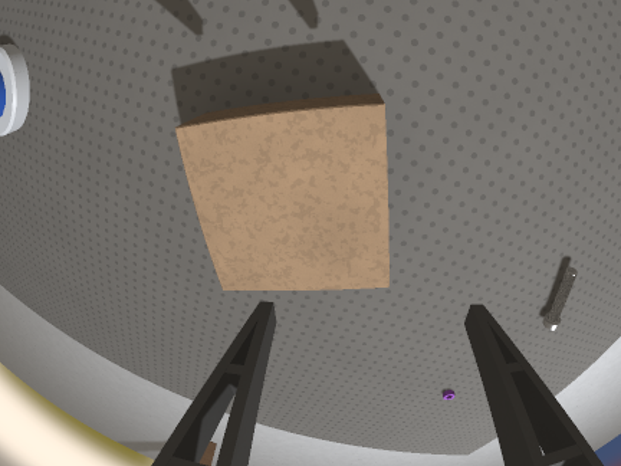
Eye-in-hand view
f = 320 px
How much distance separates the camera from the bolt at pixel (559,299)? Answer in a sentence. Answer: From where the picture was taken, the bolt at pixel (559,299) is about 23.0 centimetres away.
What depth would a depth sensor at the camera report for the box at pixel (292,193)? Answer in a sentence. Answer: The scene depth at the box at pixel (292,193) is 17.5 centimetres.
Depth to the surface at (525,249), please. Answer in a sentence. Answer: Seen from the camera, the surface at (525,249) lies at a depth of 22.2 centimetres.
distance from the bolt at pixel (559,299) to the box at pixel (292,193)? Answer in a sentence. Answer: The Euclidean distance from the bolt at pixel (559,299) to the box at pixel (292,193) measures 25.7 centimetres.
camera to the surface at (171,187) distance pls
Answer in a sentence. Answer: In camera coordinates, the surface at (171,187) has a depth of 23.5 centimetres.
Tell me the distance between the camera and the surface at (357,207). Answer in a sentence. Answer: Along the camera's viewing axis, the surface at (357,207) is 17.5 centimetres out.
